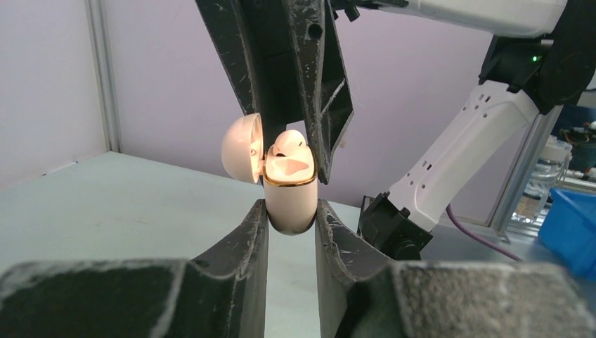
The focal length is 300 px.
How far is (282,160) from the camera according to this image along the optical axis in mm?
124

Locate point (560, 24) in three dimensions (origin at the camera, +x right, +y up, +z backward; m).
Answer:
(0.264, 0.147, -0.304)

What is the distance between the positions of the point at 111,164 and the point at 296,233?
2.624 feet

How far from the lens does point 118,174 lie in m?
0.724

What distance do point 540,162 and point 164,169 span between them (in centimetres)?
91.2

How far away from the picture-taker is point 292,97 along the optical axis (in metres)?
0.210

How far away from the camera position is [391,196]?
41.0cm

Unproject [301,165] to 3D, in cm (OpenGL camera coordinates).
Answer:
(0.1, 0.2, -12.3)

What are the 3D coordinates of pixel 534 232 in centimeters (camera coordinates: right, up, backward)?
(54.1, -14.5, -69.0)

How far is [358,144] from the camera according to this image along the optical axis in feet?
2.327

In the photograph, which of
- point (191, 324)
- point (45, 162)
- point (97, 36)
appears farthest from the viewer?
point (97, 36)

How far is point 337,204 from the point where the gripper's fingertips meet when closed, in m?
0.580

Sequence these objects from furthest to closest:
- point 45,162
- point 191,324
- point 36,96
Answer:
point 45,162, point 36,96, point 191,324

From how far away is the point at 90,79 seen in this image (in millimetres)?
763

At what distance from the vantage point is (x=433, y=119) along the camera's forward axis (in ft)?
2.133

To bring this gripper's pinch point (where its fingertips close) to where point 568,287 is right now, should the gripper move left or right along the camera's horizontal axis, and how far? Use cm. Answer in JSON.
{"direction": "right", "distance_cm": 3.2}

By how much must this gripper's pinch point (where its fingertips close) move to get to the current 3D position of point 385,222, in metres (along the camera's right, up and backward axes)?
(0.114, -0.051, -0.246)

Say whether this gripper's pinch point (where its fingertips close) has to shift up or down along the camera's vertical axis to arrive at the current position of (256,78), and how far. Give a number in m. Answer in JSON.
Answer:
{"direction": "up", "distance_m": 0.071}

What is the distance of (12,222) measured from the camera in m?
0.519

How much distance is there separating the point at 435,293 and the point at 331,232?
69 millimetres

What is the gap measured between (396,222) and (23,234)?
591 mm

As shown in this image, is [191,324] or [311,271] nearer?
[191,324]

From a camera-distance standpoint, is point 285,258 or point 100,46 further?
point 100,46

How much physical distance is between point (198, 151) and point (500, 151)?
0.729 metres

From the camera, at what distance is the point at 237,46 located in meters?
0.171

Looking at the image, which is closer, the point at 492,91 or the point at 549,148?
the point at 492,91

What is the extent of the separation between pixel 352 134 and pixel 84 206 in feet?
1.894
